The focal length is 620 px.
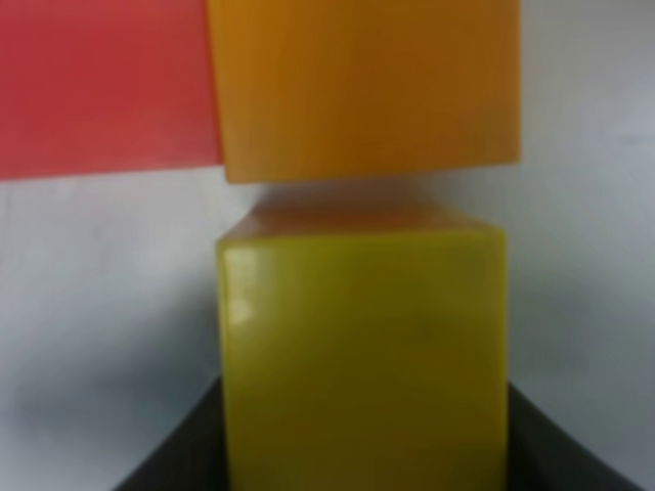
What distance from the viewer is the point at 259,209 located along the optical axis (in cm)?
12.5

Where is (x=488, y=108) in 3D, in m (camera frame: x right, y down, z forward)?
(0.022, -0.019, 0.085)

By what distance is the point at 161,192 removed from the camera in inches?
4.91

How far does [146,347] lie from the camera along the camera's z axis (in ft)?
0.42

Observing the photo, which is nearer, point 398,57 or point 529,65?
point 398,57

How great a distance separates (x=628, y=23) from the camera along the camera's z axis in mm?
122

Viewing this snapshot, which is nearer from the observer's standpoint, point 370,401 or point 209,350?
point 370,401

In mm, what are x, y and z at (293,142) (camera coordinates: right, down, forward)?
(-5, -14, 86)

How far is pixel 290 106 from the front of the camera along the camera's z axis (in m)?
0.09

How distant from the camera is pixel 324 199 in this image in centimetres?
12.6

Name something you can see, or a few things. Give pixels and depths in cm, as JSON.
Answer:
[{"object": "orange block", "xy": [364, 81], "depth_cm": 8.5}, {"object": "yellow block", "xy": [364, 359], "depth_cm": 8.8}]

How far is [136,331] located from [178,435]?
0.04m

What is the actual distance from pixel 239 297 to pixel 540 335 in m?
0.07

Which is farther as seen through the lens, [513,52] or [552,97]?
[552,97]

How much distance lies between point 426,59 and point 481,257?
0.091 ft

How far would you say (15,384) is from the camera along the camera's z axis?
0.422ft

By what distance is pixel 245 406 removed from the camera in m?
0.09

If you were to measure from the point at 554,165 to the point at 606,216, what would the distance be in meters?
0.01
